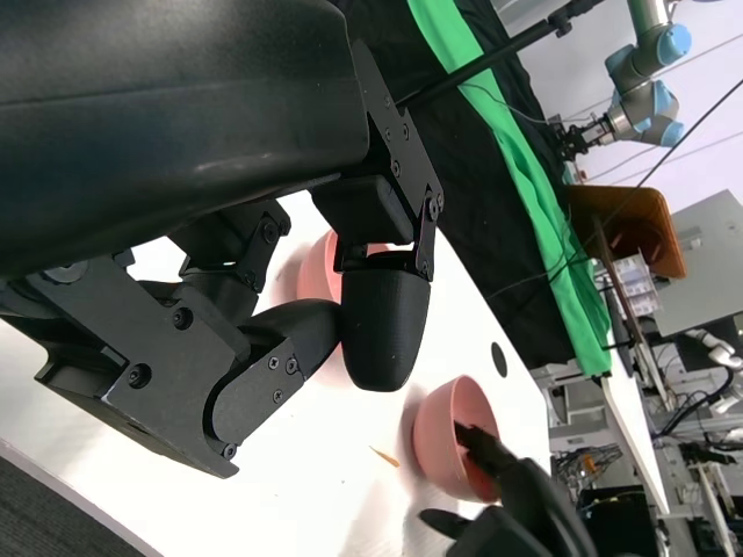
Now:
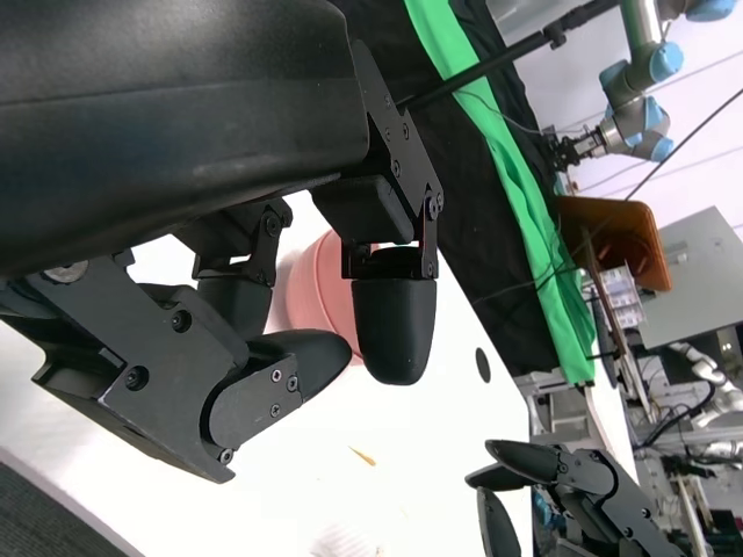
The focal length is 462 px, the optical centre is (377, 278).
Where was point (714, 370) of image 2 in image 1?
[732, 356]
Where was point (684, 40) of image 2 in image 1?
[691, 21]
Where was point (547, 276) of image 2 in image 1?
[559, 267]
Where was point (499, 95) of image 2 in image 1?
[504, 86]
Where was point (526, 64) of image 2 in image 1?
[531, 53]
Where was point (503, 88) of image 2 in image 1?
[508, 79]
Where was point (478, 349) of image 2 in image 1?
[494, 344]
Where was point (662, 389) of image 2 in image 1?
[678, 376]
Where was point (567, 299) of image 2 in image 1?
[580, 290]
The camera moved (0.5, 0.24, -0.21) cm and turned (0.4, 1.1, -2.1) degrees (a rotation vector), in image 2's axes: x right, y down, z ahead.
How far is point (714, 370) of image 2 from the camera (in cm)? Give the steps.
In image 1: (732, 356)
Lens distortion: small
Without the rotation = (732, 356) rotated by (-0.4, -1.1, 2.1) degrees = (715, 371)
Disparity in x = 715 − 714 = 1 px, too small to triangulate
Depth by eye ≈ 241.1 cm
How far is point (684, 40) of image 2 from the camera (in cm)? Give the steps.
In image 1: (691, 21)
Lens distortion: small
Without the rotation = (691, 21) rotated by (-0.4, -1.1, 2.1) degrees = (686, 40)
Disparity in x = 686 − 684 = 2 px, too small to triangulate
Depth by eye ≈ 171.7 cm
